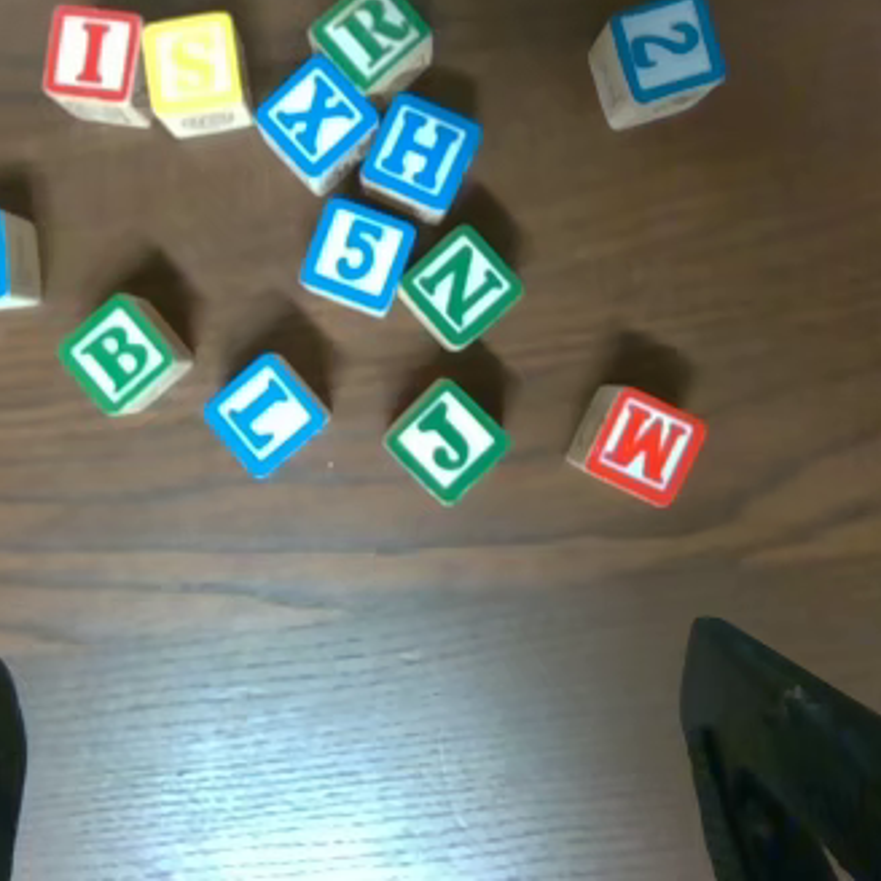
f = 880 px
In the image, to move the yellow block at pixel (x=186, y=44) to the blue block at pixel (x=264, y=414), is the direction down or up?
Down.
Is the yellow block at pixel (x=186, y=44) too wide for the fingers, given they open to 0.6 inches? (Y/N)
Y.
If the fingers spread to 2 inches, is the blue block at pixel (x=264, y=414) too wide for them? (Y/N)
N.
